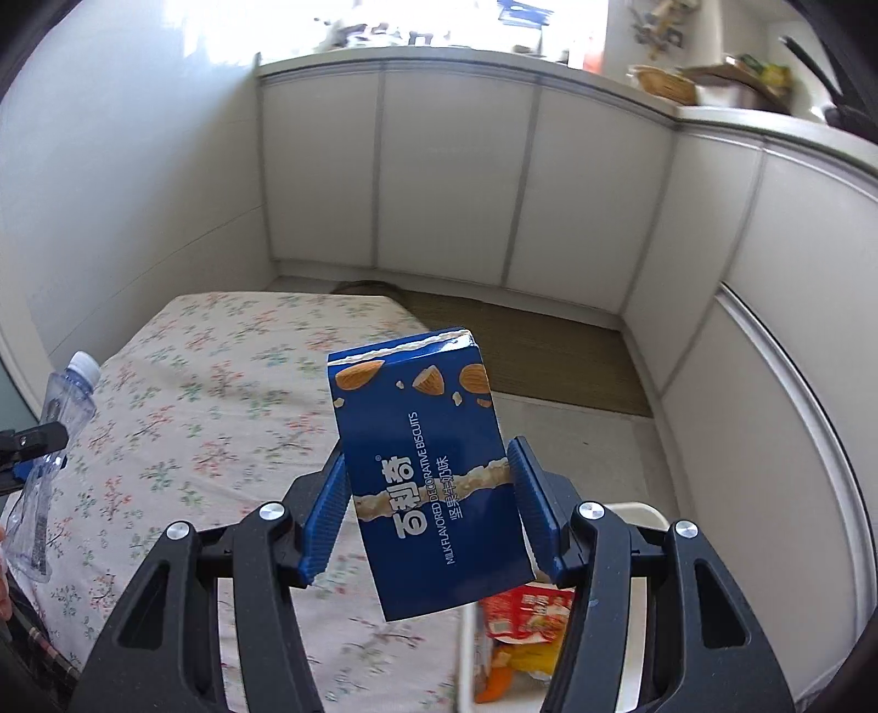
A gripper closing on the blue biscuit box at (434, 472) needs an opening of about 5.2cm.
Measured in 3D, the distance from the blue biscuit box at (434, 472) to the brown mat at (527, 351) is 83.8cm.
